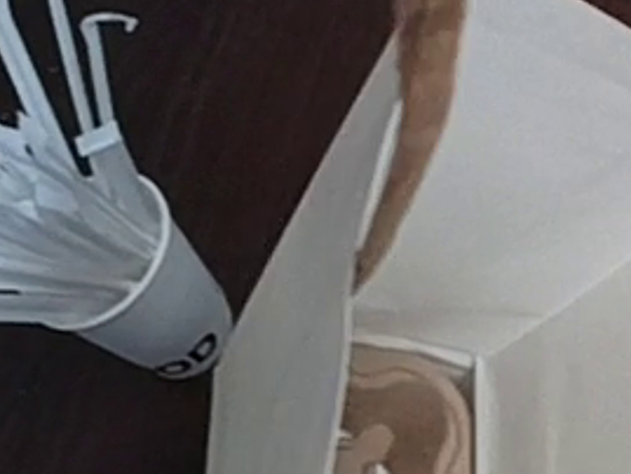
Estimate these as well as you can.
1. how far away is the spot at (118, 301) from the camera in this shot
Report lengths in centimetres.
Around 36.0 cm.
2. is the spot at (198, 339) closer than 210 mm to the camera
Nope.
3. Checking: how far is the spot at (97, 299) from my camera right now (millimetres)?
348 mm, roughly.
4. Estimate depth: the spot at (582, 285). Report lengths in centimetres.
I'd estimate 31.5 cm.
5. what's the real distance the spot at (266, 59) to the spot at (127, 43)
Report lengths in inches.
It's about 5.4 in.
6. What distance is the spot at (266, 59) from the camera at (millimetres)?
Around 563 mm.
